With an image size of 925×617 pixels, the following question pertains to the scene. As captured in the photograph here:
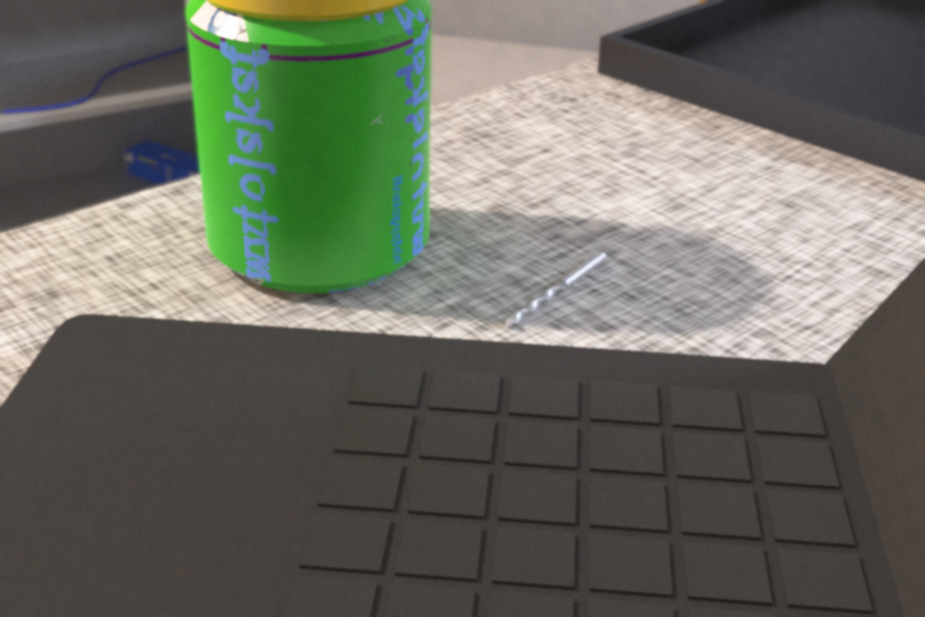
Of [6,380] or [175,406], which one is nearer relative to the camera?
[175,406]

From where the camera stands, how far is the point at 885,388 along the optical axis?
0.288m

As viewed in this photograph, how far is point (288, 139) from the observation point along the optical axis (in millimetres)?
336

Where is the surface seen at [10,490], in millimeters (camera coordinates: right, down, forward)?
(-96, 39, 267)

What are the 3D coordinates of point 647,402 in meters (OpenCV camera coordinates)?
(0.044, 0.022, 0.299)

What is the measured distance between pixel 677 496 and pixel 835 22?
1.270 feet

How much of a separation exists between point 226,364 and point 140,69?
1425 mm

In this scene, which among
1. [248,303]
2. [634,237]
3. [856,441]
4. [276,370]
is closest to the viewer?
[856,441]

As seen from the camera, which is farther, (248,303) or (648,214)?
(648,214)

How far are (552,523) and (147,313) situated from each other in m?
0.148

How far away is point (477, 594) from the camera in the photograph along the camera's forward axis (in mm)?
243

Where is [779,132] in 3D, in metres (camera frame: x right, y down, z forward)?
(0.121, -0.067, 0.479)

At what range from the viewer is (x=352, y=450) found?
280 millimetres

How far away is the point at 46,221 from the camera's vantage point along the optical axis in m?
0.402

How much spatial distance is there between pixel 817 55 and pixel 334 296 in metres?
0.287

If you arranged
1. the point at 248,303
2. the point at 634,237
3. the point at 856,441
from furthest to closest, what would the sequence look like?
the point at 634,237 → the point at 248,303 → the point at 856,441

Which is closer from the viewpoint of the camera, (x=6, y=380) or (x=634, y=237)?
(x=6, y=380)

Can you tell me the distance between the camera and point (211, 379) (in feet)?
1.001

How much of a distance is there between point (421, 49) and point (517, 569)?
0.158m

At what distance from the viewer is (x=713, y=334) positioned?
352 mm

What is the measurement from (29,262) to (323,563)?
17.8 cm

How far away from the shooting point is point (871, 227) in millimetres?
412

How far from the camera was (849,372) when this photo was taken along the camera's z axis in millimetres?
307
